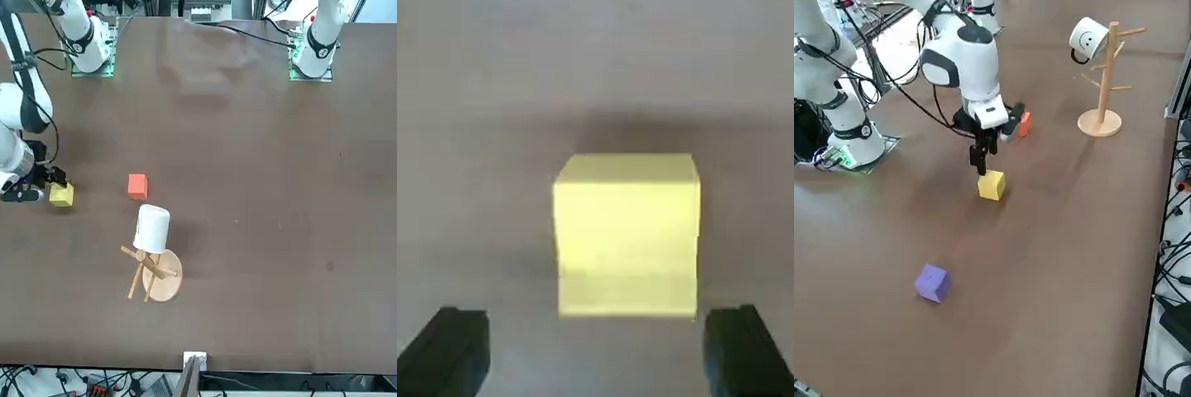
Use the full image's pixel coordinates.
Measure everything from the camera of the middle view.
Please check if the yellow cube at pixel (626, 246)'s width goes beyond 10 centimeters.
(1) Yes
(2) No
(2) No
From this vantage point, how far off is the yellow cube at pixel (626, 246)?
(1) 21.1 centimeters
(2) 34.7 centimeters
(1) 21.1 centimeters
